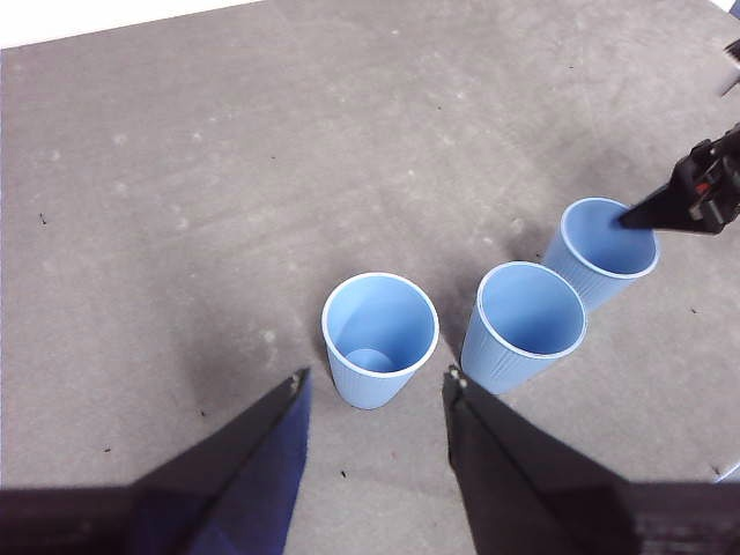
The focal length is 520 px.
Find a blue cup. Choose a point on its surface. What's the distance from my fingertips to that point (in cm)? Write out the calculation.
Where the fingertips would meet: at (383, 404), depth ≈ 12.3 cm
Blue cup: at (378, 320), depth ≈ 44.0 cm
Forward = object depth - fingertip depth = 44.0 - 12.3 = 31.7 cm
Right of the fingertips ≈ -0.1 cm
Down from the fingertips ≈ 0.6 cm
Total distance = √(forward² + right² + down²) = √(31.7² + (-0.1)² + 0.6²) = 31.7 cm
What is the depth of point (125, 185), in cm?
54.6
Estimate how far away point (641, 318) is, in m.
0.533
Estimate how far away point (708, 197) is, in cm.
38.2
